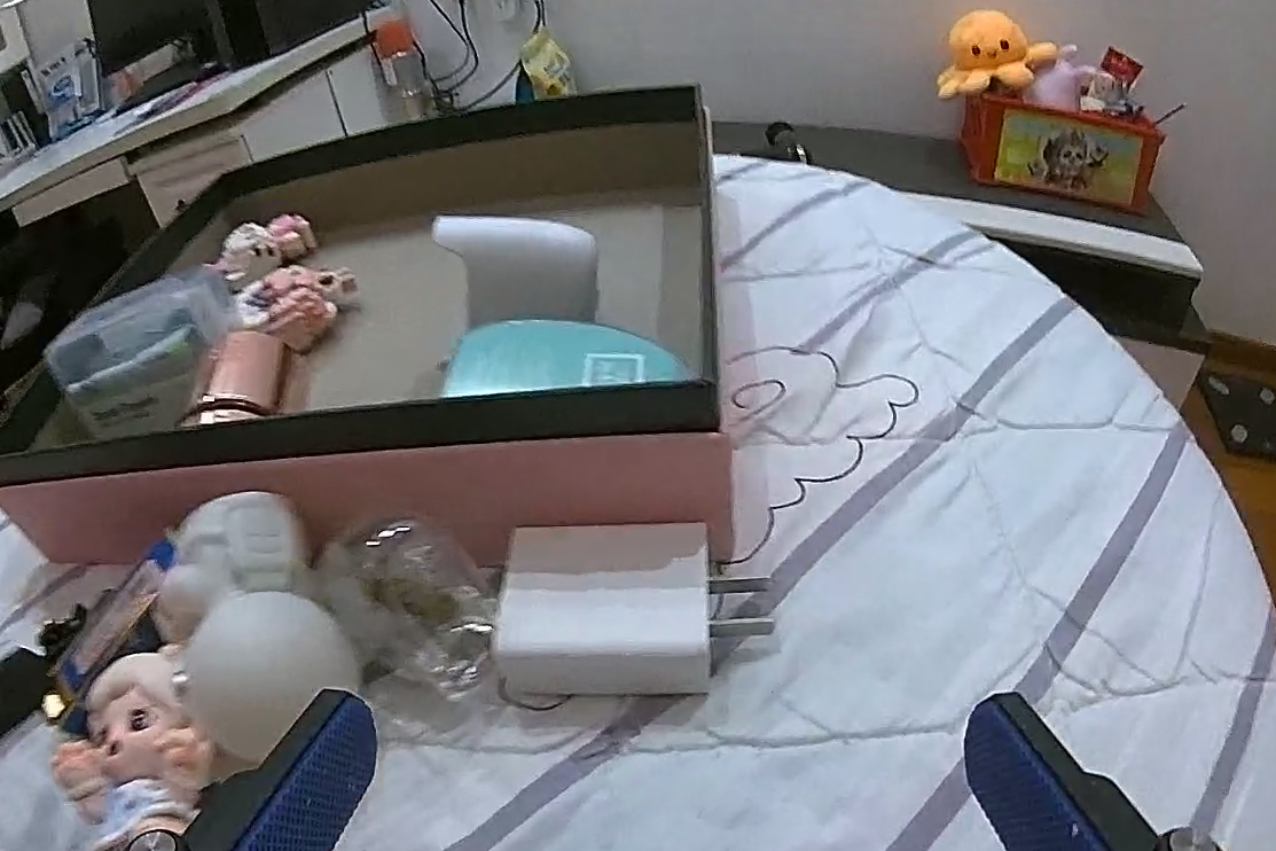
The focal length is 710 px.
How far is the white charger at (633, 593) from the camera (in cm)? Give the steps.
True size ≈ 4.0 cm
Edges: (633, 525), (633, 694)
Apparent size = 694 - 525 = 169 px
Depth = focal length × true size / apparent size = 710 × 4.0 / 169 = 16.8 cm
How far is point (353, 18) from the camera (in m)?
1.022
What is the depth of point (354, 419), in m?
0.157
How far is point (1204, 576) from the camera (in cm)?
16.3
